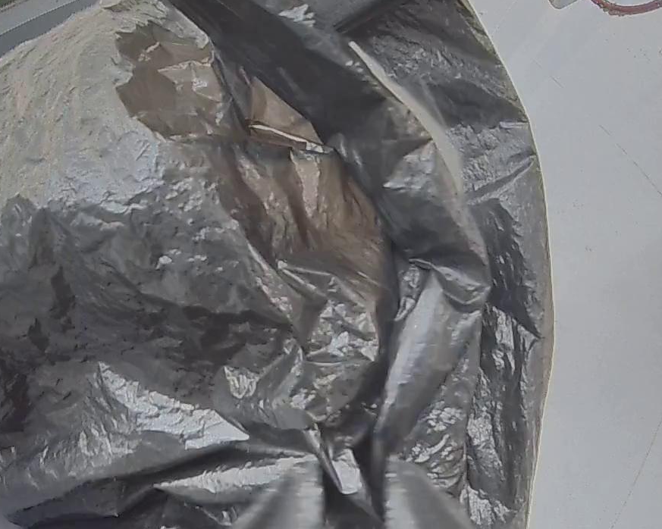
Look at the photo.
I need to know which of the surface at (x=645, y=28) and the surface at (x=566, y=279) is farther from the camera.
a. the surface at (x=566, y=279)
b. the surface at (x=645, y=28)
b.
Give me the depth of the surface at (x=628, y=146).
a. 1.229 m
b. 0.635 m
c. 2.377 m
b.
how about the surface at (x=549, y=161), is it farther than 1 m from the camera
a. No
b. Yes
a.
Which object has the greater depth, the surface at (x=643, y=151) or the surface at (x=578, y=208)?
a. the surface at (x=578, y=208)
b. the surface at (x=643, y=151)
b.
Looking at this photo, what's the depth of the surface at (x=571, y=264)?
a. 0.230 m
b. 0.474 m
b.
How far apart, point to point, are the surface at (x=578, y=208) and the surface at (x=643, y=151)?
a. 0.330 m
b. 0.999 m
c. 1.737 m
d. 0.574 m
a.
